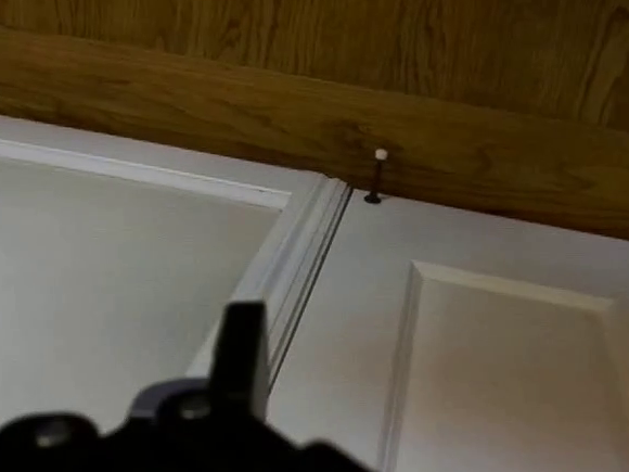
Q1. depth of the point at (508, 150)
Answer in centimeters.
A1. 115.2 centimeters.

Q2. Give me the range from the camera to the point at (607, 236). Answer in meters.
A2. 1.171 meters.

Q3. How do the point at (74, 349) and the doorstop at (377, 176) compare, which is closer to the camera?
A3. The point at (74, 349).

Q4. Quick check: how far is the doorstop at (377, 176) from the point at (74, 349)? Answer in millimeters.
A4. 572 millimeters.

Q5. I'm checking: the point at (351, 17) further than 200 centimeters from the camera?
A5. No.

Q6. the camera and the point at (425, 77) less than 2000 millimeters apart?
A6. Yes.

